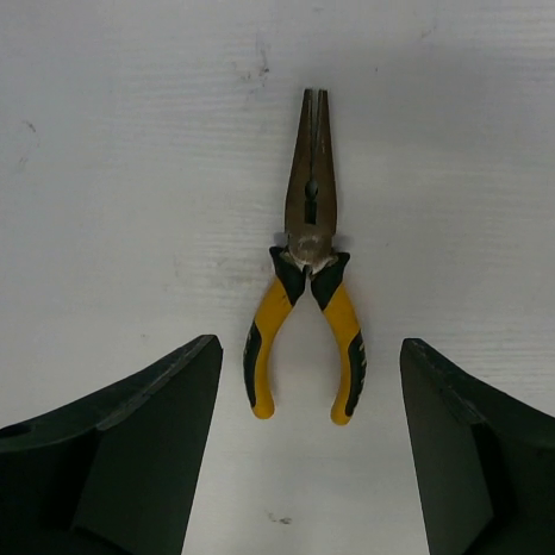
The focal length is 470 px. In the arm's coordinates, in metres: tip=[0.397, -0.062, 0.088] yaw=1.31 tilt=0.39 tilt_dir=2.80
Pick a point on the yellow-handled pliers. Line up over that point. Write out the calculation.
Yellow-handled pliers: at (309, 255)
Going straight down, the gripper lands at: (309, 269)
Error right in the image ≈ 0.000 m
Error up in the image ≈ 0.006 m
Image right, in the arm's axes = (cos(yaw), sin(yaw)) = (cos(1.31), sin(1.31)) = (0.258, 0.966)
Image up, in the arm's axes = (-sin(yaw), cos(yaw)) = (-0.966, 0.258)
Move = error right × image right + error up × image up = 0.000 × (0.258, 0.966) + 0.006 × (-0.966, 0.258) = (-0.006, 0.002) m
Target = tip + move = (0.397, -0.062) + (-0.006, 0.002) = (0.391, -0.060) m
Distance to move = √((-0.006)² + 0.002²) = 0.006 m
Lined up already (within 0.02 m)? 0.006 < 0.02, so yes
